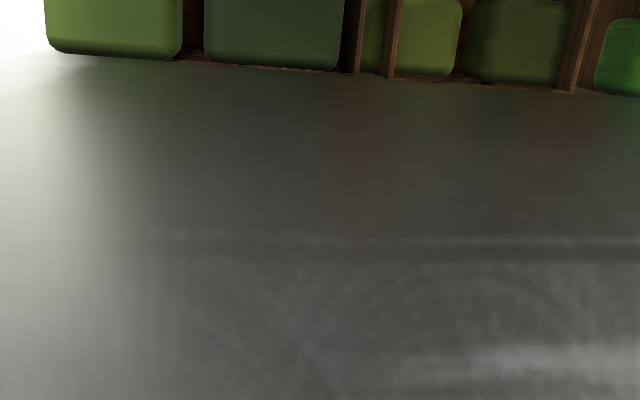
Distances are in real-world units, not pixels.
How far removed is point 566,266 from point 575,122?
69.6 cm

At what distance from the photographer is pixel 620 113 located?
1109 mm

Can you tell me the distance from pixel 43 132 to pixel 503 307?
45.7 cm

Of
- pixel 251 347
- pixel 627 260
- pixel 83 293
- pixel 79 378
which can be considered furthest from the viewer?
pixel 627 260

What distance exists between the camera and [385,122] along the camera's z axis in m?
0.734

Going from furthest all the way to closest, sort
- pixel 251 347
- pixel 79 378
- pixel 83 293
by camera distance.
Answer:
pixel 83 293 > pixel 251 347 > pixel 79 378

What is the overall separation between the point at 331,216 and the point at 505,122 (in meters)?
0.581

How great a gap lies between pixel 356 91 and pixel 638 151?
0.522m

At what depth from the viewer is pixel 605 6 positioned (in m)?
1.585

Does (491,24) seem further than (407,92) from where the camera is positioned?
Yes

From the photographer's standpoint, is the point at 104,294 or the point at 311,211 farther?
the point at 311,211

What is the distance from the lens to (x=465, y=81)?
143.7 cm

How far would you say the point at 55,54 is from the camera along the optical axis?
1.167m

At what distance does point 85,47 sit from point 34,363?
1154 millimetres

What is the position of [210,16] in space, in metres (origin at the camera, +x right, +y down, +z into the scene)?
(-0.266, -0.446, 1.236)

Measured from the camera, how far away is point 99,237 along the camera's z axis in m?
0.293

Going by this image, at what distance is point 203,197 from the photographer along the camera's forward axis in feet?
1.220

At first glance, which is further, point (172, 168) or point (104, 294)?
point (172, 168)

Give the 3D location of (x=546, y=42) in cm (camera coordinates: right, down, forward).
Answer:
(64.9, -45.1, 145.6)

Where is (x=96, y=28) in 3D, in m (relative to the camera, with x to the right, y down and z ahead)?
(-0.510, -0.391, 1.160)

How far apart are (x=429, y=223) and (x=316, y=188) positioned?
0.100 m

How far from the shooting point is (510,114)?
0.934 metres

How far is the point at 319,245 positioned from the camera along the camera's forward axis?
12.26 inches
